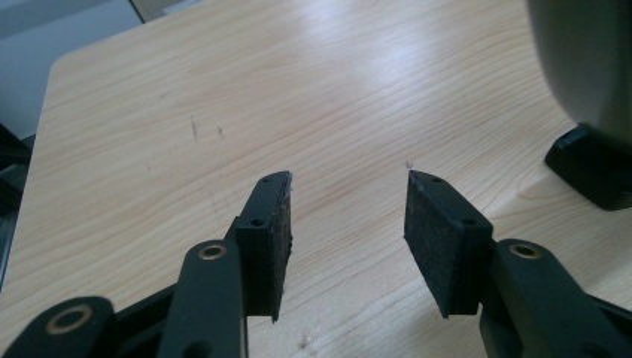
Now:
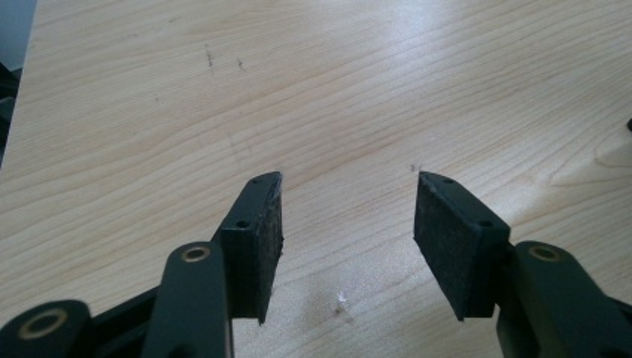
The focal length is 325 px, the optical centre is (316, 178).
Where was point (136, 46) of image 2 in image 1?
[131, 122]
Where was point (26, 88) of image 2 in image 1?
[36, 166]
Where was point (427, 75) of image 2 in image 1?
[378, 129]
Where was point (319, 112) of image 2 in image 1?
[287, 169]
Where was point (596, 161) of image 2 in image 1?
[520, 195]
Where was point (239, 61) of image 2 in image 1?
[219, 129]
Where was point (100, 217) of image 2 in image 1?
[99, 277]
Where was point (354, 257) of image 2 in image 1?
[317, 296]
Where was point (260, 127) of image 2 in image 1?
[237, 186]
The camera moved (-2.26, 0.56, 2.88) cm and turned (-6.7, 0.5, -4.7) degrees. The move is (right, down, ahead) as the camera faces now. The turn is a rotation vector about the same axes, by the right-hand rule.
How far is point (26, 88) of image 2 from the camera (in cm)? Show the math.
Same point in image 1: (36, 166)
Lens distortion: small
Without the rotation = (36, 166) rotated by (6.7, -0.5, 4.7) degrees = (30, 104)
Disparity in y = 104 − 88 = 16 px
Pixels from centre = 104 − 178 = -74 px
Depth = (focal length × move down − pixels from centre × move ahead) / disparity = (325 × 0.56 − (-74) × 2.88) / 16 = (182 − (-213.12)) / 16 = 395.12 / 16 = 24.7 cm
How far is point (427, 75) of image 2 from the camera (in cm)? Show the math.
Same point in image 1: (378, 129)
Lens distortion: small
Without the rotation = (378, 129) rotated by (6.7, -0.5, 4.7) degrees = (382, 95)
Disparity in x = 382 − 427 = -45 px
Pixels from centre = 382 − 316 = 66 px
Depth = (focal length × move right − pixels from centre × move ahead) / disparity = (325 × (-2.26) − 66 × 2.88) / (-45) = (-734.5 − 190.08) / (-45) = -924.58 / (-45) = 20.5 cm
